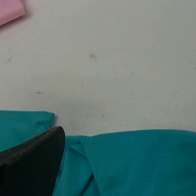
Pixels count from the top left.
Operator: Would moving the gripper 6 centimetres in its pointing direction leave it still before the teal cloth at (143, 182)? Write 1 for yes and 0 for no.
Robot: 0
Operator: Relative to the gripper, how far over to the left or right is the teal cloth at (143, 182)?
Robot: That's 17 millimetres right.
